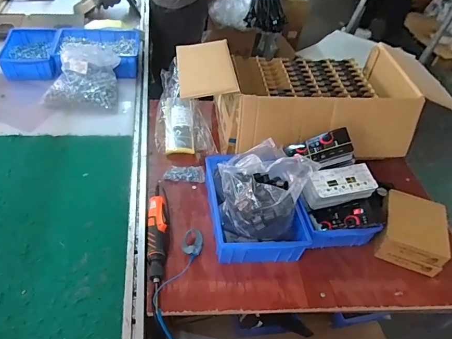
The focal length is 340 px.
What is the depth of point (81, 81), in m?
1.044
